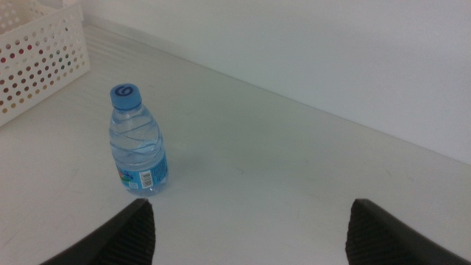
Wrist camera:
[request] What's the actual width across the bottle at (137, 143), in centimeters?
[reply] 6.1 cm
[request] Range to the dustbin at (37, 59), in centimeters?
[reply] 54.8 cm
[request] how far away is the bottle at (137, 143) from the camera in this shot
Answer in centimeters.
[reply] 39.6 cm
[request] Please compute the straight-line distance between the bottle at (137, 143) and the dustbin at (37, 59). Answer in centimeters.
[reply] 29.0 cm
